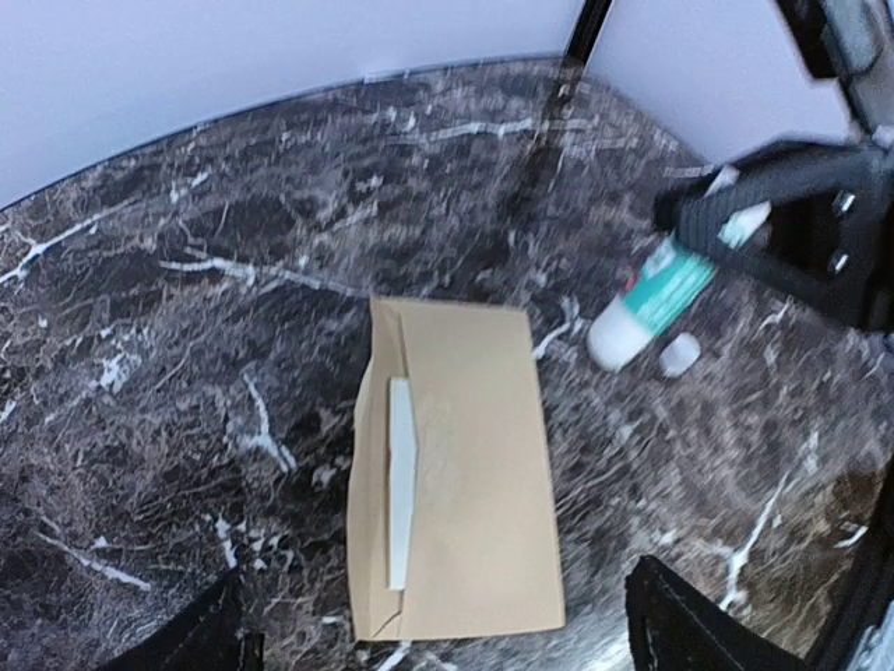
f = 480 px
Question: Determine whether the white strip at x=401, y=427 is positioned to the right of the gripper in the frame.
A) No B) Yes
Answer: A)

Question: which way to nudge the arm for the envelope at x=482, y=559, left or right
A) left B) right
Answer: B)

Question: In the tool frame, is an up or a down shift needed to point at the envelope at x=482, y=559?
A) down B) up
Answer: A)

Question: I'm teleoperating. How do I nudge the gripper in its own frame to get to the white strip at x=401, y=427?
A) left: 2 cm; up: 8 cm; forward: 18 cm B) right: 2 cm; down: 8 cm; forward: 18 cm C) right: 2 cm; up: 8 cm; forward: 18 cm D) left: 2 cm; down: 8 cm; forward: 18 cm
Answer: D)

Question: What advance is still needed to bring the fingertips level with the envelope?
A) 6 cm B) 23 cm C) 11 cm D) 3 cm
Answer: C)

